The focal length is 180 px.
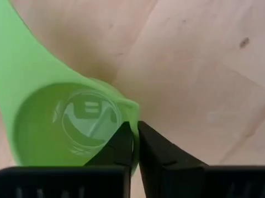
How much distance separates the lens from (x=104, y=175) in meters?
0.034

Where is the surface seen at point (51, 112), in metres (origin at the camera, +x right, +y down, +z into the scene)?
(-0.052, 0.009, 0.112)

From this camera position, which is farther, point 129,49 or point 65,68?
point 129,49

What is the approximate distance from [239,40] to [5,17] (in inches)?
4.79

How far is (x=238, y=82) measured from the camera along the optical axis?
0.107 m

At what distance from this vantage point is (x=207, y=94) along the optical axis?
11.1 centimetres

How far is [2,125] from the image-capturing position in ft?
0.454

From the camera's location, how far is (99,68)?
117mm

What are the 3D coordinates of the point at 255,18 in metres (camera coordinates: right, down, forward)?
(0.064, -0.042, 0.099)

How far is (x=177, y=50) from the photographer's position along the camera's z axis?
0.353 ft

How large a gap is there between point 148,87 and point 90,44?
0.153ft

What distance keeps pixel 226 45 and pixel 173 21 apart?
0.032 metres

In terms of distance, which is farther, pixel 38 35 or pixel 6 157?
pixel 6 157

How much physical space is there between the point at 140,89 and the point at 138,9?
0.048 metres

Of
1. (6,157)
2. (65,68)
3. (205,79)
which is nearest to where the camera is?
(65,68)

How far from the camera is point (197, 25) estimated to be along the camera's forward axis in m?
0.103

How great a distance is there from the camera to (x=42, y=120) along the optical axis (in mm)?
108
